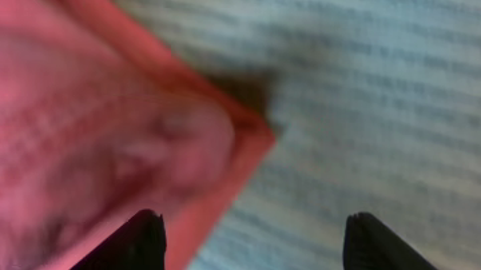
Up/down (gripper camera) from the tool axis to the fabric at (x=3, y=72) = up
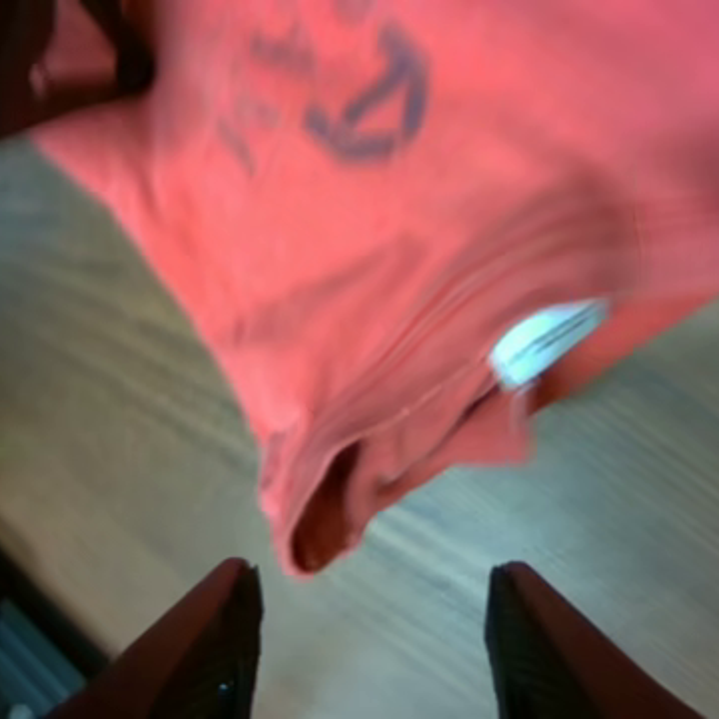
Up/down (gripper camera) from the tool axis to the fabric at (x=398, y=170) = up
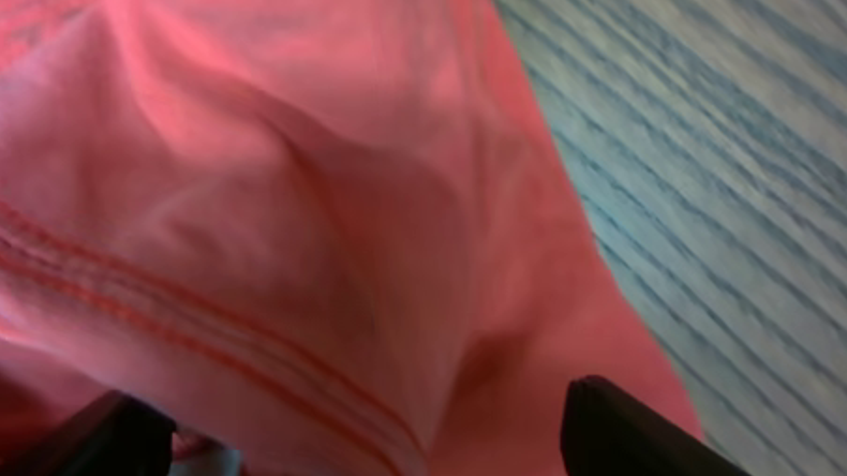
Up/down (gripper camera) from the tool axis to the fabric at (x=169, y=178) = up
